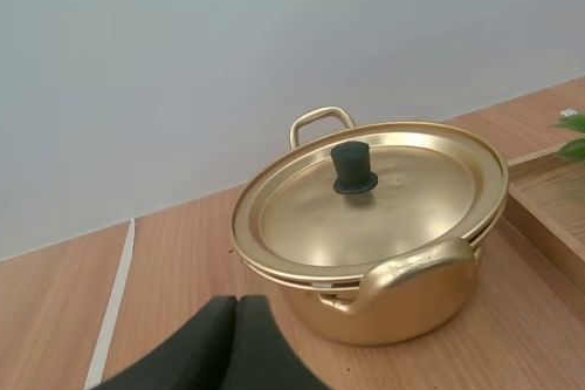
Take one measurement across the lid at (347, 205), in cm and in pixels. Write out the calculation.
Real span ≈ 17.0 cm
Edge pixels: (236, 246), (495, 152)
Span in the image = sqrt((495 - 236)^2 + (246 - 152)^2) = 276 px
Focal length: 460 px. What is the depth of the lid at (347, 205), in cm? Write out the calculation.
Depth = focal length * real span / span in the image = 460 * 17.0 / 276 = 28.3 cm
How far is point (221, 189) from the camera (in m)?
0.506
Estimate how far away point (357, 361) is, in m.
0.271
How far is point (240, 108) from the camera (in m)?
0.461
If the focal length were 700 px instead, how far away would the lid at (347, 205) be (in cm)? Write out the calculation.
Depth = focal length * real span / span in the image = 700 * 17.0 / 276 = 43.1 cm
